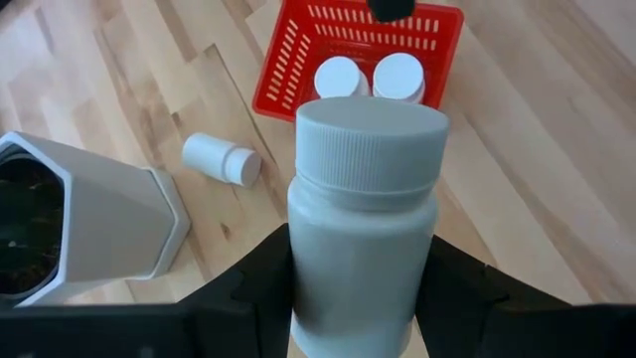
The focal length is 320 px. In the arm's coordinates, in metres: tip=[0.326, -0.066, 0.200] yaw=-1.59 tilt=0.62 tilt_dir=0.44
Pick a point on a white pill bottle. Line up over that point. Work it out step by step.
White pill bottle: at (367, 208)
Going straight down, the gripper lands at: (350, 238)
Error right in the picture ~ 0.013 m
Error up in the picture ~ 0.005 m
Picture right, in the arm's axes = (cos(yaw), sin(yaw)) = (cos(-1.59), sin(-1.59)) = (-0.019, -1.000)
Picture up, in the arm's axes = (-sin(yaw), cos(yaw)) = (1.000, -0.019)
Move = error right * picture right + error up * picture up = 0.013 * (-0.019, -1.000) + 0.005 * (1.000, -0.019) = (0.005, -0.013) m
Target = tip + move = (0.326, -0.066) + (0.005, -0.013) = (0.331, -0.079) m
Distance to move = sqrt(0.005**2 + (-0.013)**2) = 0.014 m
Lined up before moving (within 0.02 m)? 0.014 < 0.02, so yes
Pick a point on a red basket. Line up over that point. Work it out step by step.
Red basket: at (359, 50)
Going straight down, the gripper lands at: (350, 238)
Error right in the picture ~ -0.026 m, ignoring height (the point only appears right of the landing spot because of the viewpoint)
Error up in the picture ~ 0.188 m
Picture right, in the arm's axes = (cos(yaw), sin(yaw)) = (cos(-1.59), sin(-1.59)) = (-0.019, -1.000)
Picture up, in the arm's axes = (-sin(yaw), cos(yaw)) = (1.000, -0.019)
Move = error right * picture right + error up * picture up = -0.026 * (-0.019, -1.000) + 0.188 * (1.000, -0.019) = (0.188, 0.022) m
Target = tip + move = (0.326, -0.066) + (0.188, 0.022) = (0.514, -0.044) m
Distance to move = sqrt(0.188**2 + 0.022**2) = 0.189 m
Lined up before moving (within 0.02 m)? 0.189 >= 0.02, so no
